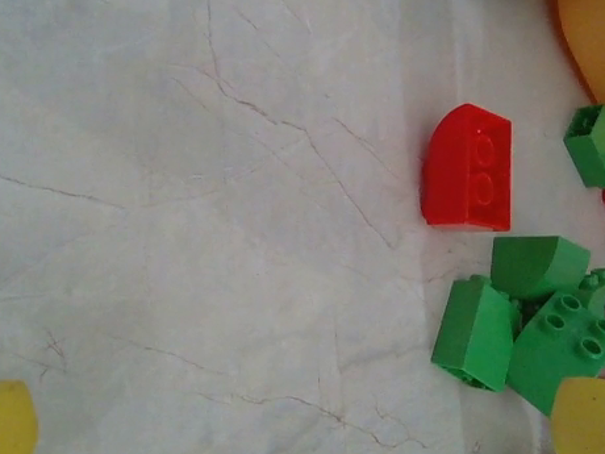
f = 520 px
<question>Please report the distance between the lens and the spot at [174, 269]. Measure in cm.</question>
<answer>Around 14.9 centimetres</answer>
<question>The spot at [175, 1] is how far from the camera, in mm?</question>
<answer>Around 152 millimetres</answer>
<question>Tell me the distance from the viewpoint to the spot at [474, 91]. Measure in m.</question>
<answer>Around 0.247 metres</answer>
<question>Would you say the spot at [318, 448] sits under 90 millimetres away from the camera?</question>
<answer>No</answer>
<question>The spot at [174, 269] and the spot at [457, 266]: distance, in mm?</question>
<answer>Around 135 millimetres</answer>
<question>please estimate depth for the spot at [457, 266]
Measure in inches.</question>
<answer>Around 9.2 inches</answer>
